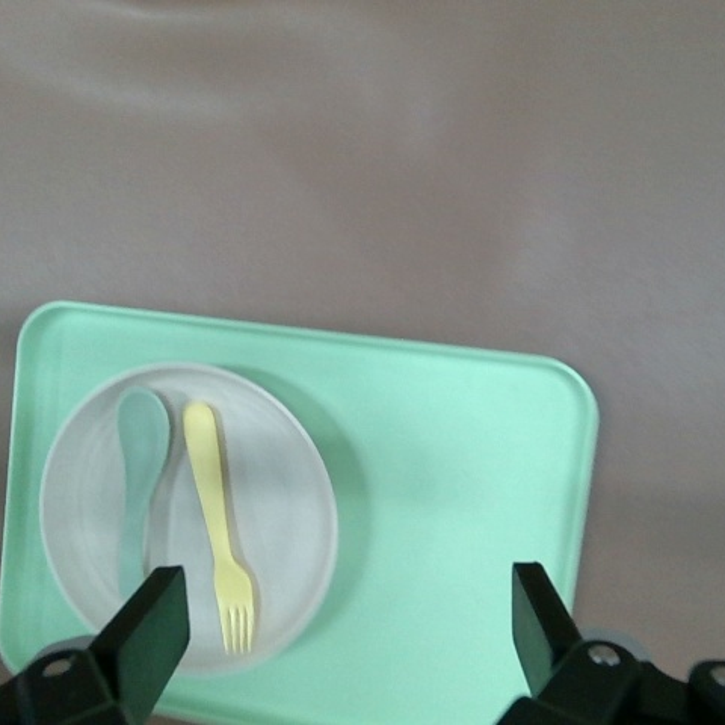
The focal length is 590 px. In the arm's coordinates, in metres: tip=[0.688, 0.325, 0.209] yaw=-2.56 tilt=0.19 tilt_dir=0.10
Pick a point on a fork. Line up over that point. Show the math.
Fork: at (201, 431)
Going straight down, the gripper lands at: (422, 450)
Gap right in the picture ≈ -0.142 m
Gap up in the picture ≈ 0.012 m
Picture right, in the arm's axes = (cos(yaw), sin(yaw)) = (cos(-2.56), sin(-2.56)) = (-0.836, -0.549)
Picture up, in the arm's axes = (-sin(yaw), cos(yaw)) = (0.549, -0.836)
Move = gap right · picture right + gap up · picture up = -0.142 · (-0.836, -0.549) + 0.012 · (0.549, -0.836) = (0.125, 0.068) m
Target = tip + move = (0.688, 0.325) + (0.125, 0.068) = (0.813, 0.393) m
Distance to move = √(0.125² + 0.068²) = 0.142 m
Lined up before the move (within 0.02 m)? 0.142 ≥ 0.02, so no
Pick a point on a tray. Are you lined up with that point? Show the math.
Tray: at (456, 449)
Going straight down, the gripper lands at: (422, 450)
Gap right in the picture ≈ 0.022 m
Gap up in the picture ≈ 0.000 m
Picture right, in the arm's axes = (cos(yaw), sin(yaw)) = (cos(-2.56), sin(-2.56)) = (-0.836, -0.549)
Picture up, in the arm's axes = (-sin(yaw), cos(yaw)) = (0.549, -0.836)
Move = gap right · picture right + gap up · picture up = 0.022 · (-0.836, -0.549) + 0.000 · (0.549, -0.836) = (-0.018, -0.012) m
Target = tip + move = (0.688, 0.325) + (-0.018, -0.012) = (0.670, 0.313) m
Distance to move = √((-0.018)² + (-0.012)²) = 0.022 m
Lined up (within 0.02 m)? 0.022 ≥ 0.02, so no
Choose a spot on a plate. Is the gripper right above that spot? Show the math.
Plate: at (283, 499)
Going straight down, the gripper lands at: (422, 450)
Gap right in the picture ≈ -0.090 m
Gap up in the picture ≈ -0.033 m
Picture right, in the arm's axes = (cos(yaw), sin(yaw)) = (cos(-2.56), sin(-2.56)) = (-0.836, -0.549)
Picture up, in the arm's axes = (-sin(yaw), cos(yaw)) = (0.549, -0.836)
Move = gap right · picture right + gap up · picture up = -0.090 · (-0.836, -0.549) + (-0.033) · (0.549, -0.836) = (0.057, 0.077) m
Target = tip + move = (0.688, 0.325) + (0.057, 0.077) = (0.745, 0.402) m
Distance to move = √(0.057² + 0.077²) = 0.096 m
Lined up (within 0.02 m)? 0.096 ≥ 0.02, so no
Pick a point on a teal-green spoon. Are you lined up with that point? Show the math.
Teal-green spoon: at (141, 411)
Going straight down, the gripper lands at: (422, 450)
Gap right in the picture ≈ -0.183 m
Gap up in the picture ≈ 0.024 m
Picture right, in the arm's axes = (cos(yaw), sin(yaw)) = (cos(-2.56), sin(-2.56)) = (-0.836, -0.549)
Picture up, in the arm's axes = (-sin(yaw), cos(yaw)) = (0.549, -0.836)
Move = gap right · picture right + gap up · picture up = -0.183 · (-0.836, -0.549) + 0.024 · (0.549, -0.836) = (0.166, 0.080) m
Target = tip + move = (0.688, 0.325) + (0.166, 0.080) = (0.854, 0.405) m
Distance to move = √(0.166² + 0.080²) = 0.184 m
Lined up (within 0.02 m)? 0.184 ≥ 0.02, so no
